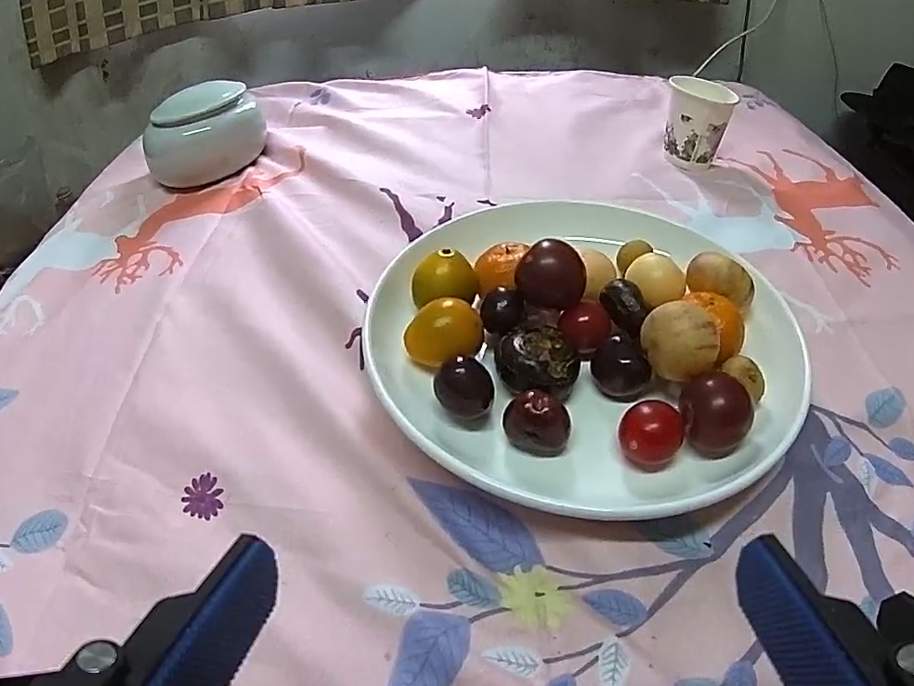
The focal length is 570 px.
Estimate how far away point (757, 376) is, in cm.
29.0
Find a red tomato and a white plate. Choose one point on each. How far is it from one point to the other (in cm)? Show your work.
Red tomato: pixel (651, 428), depth ~ 26.5 cm
White plate: pixel (589, 483), depth ~ 27.0 cm
Difference in the image plane ~ 3.9 cm
Depth difference = 27.0 - 26.5 = 0.5 cm
Straight-line distance = sqrt(difference in the image plane**2 + depth difference**2) = sqrt(3.9**2 + 0.5**2) = 3.9 cm
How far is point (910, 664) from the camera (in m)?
0.061
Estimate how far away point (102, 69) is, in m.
0.942
